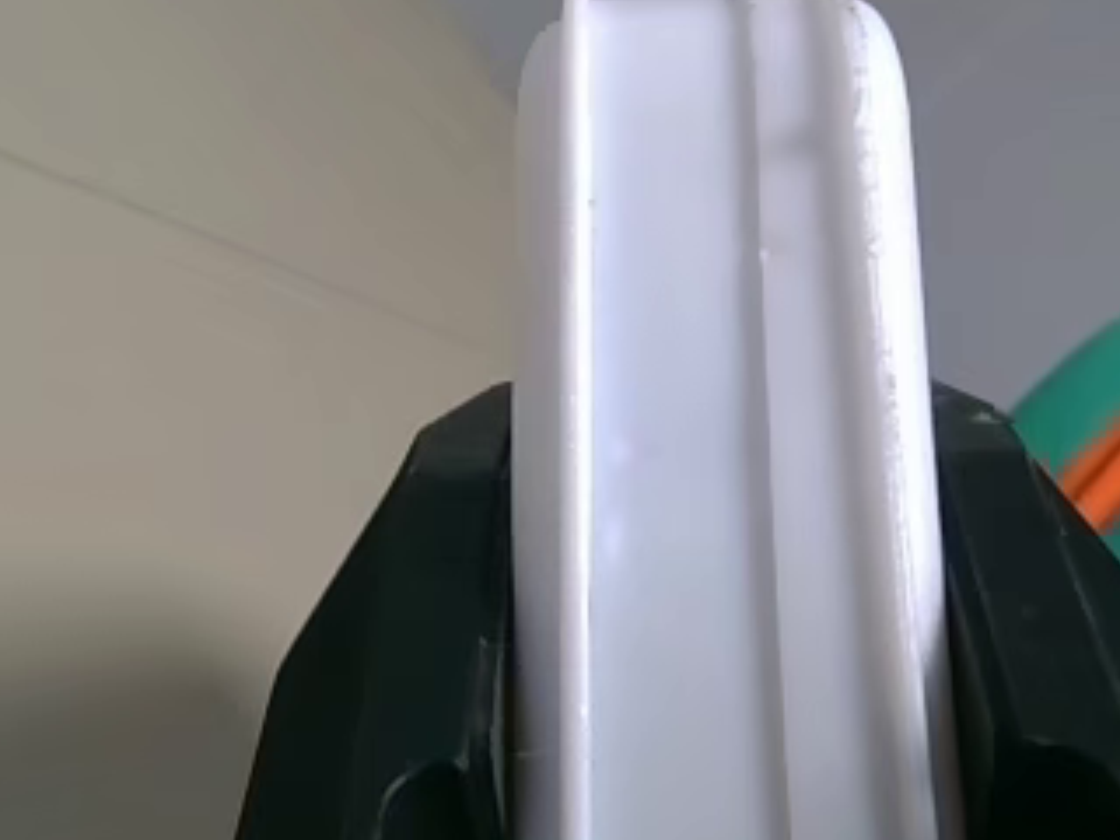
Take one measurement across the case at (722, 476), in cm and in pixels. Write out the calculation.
Actual size ≈ 2.7 cm
Edge pixels: (516, 490), (931, 462)
Apparent size = √((931 - 516)² + (490 - 462)²) = 416 px
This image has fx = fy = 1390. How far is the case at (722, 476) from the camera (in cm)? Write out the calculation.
Distance = focal length × actual size / apparent size = 1390 × 2.7 / 416 = 9.0 cm
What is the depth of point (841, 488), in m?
0.088
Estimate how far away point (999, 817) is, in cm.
7.8
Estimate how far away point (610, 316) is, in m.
0.094
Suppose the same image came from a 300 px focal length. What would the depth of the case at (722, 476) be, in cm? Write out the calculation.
Distance = focal length × actual size / apparent size = 300 × 2.7 / 416 = 1.9 cm
